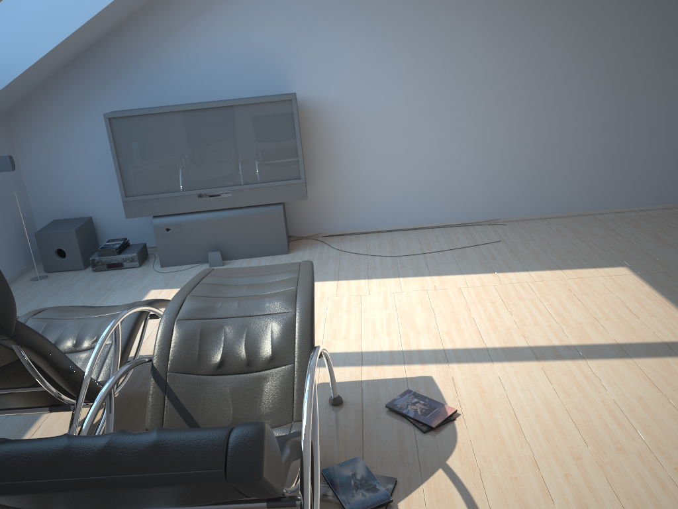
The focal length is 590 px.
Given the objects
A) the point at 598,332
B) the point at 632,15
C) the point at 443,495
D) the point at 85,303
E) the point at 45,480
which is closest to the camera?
the point at 45,480

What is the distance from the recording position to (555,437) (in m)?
2.68

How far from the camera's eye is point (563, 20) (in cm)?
528

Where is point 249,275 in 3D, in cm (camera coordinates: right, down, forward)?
(-48, 11, 314)

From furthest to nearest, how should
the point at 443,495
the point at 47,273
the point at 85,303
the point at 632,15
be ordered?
the point at 47,273, the point at 632,15, the point at 85,303, the point at 443,495

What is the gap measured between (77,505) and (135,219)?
4904mm

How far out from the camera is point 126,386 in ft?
11.5

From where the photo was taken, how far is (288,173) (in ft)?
17.7

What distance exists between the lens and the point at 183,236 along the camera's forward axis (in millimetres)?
5469

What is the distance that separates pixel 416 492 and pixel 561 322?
1.79m

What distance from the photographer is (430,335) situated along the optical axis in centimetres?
374

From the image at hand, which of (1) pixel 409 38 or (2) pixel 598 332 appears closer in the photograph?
(2) pixel 598 332

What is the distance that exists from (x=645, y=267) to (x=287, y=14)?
3.70 m

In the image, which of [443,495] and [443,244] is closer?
[443,495]

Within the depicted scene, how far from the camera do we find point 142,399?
3.34 meters

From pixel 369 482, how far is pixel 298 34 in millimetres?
4184

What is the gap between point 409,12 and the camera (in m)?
5.29

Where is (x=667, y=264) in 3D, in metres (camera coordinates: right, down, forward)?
(2.50, 0.07, 4.48)

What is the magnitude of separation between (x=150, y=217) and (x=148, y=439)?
195 inches

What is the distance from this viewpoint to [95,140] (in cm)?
575

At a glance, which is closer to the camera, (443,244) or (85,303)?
(85,303)

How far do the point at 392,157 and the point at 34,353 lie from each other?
4108mm

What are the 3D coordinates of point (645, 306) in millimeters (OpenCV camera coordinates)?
(2006, 340, 3838)
